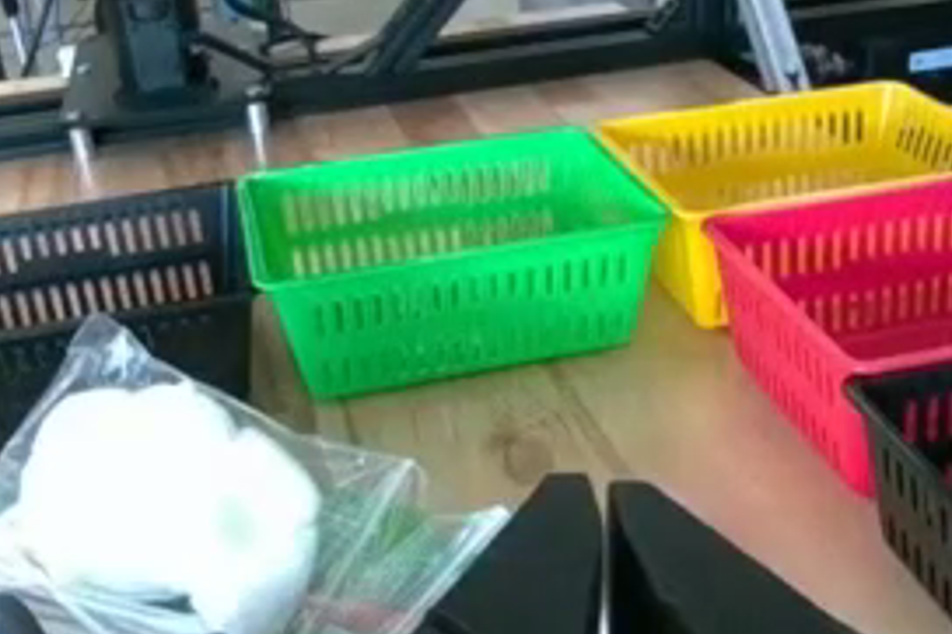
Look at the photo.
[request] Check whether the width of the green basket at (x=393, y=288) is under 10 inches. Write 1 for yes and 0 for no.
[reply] 1
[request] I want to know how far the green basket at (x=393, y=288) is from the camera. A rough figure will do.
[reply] 16 inches
